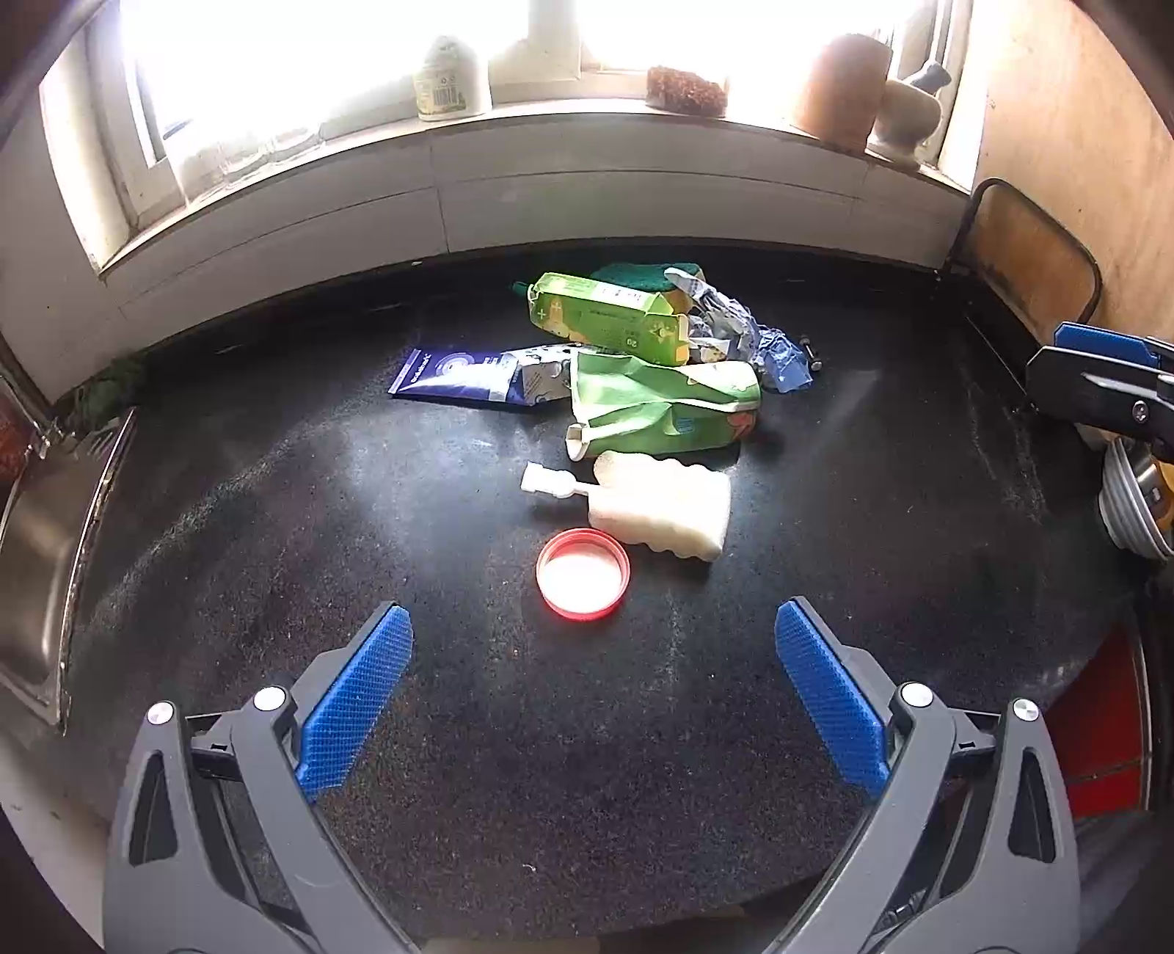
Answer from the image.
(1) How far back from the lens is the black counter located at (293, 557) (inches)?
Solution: Close to 9.9 inches.
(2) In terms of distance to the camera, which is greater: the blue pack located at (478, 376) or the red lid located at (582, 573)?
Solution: That would be the blue pack.
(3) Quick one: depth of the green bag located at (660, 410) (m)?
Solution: The depth is 0.271 metres.
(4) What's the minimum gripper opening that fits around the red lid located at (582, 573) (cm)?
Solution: About 5.3 centimetres, judging by the image.
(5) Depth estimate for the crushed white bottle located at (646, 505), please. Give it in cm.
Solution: About 24.8 centimetres from the camera.
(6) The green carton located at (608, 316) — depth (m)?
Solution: About 0.307 metres from the camera.
